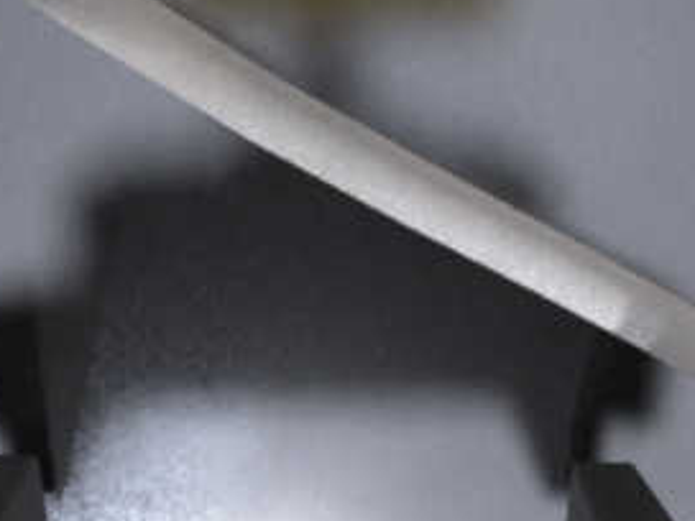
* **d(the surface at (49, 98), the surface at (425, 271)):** 43mm
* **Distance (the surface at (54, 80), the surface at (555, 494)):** 73mm
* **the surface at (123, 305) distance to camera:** 103mm
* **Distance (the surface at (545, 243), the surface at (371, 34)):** 27mm
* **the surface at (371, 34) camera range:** 95mm
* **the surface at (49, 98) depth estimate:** 96mm
